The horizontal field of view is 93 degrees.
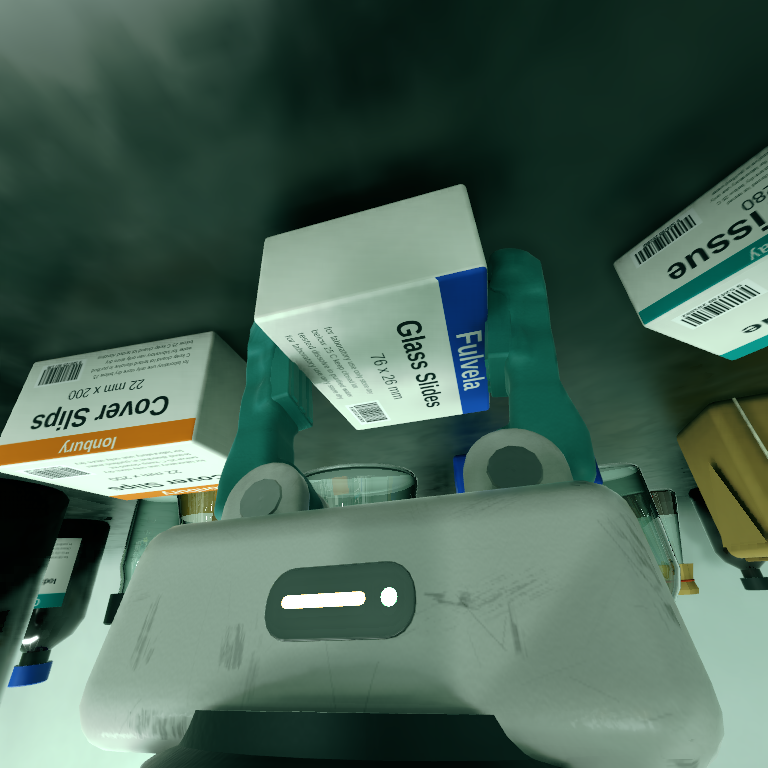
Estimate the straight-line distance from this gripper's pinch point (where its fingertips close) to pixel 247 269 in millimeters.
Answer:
52

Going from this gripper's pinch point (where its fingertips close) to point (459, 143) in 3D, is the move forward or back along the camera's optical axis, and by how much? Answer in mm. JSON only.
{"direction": "back", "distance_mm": 26}

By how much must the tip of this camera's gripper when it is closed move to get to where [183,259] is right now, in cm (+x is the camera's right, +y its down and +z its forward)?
(-6.9, -1.6, 0.1)

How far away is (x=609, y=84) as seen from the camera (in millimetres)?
85

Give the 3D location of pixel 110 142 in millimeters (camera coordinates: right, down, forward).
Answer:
(-67, -59, 89)

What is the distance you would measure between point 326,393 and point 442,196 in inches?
2.72

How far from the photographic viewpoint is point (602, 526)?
42mm

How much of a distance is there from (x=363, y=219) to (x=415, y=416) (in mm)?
78

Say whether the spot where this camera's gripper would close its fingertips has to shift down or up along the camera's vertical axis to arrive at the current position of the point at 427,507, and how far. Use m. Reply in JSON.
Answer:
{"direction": "down", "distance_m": 0.042}

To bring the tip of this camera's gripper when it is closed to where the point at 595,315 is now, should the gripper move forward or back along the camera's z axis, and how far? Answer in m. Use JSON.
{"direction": "forward", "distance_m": 0.042}

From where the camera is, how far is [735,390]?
24.7cm

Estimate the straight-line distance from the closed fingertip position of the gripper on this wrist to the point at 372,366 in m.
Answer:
0.023

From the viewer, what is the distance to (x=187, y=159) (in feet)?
0.307

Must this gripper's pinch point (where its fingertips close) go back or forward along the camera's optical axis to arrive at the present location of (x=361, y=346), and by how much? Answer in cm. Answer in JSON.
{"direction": "back", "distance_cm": 2.0}

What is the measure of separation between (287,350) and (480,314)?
0.171 ft

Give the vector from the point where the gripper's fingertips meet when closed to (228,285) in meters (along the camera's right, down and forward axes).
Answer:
(-0.059, -0.011, 0.013)

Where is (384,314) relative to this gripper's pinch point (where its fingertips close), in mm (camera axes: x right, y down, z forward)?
(-2, 8, -31)

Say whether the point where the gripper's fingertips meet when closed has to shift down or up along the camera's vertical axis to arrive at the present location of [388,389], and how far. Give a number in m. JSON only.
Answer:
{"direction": "down", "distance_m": 0.027}

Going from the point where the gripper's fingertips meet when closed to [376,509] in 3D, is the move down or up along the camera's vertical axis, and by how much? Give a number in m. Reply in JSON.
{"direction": "down", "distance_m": 0.043}

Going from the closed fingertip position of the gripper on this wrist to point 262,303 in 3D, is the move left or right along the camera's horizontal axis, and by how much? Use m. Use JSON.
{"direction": "left", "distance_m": 0.032}
